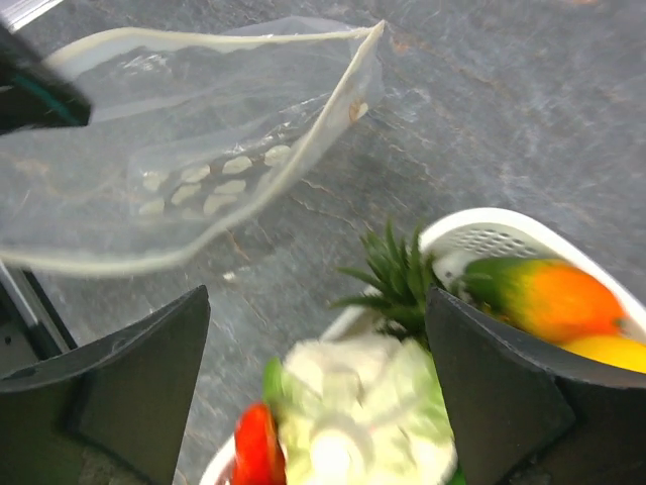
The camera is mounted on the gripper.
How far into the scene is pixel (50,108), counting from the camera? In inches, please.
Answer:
about 6.8 inches
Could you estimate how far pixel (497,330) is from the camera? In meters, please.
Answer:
about 0.100 meters
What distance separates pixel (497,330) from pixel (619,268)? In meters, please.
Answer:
about 0.368 meters
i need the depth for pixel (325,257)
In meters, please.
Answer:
about 0.383 meters
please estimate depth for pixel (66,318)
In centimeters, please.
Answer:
about 38.0 centimeters
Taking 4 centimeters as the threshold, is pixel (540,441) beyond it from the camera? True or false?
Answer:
true
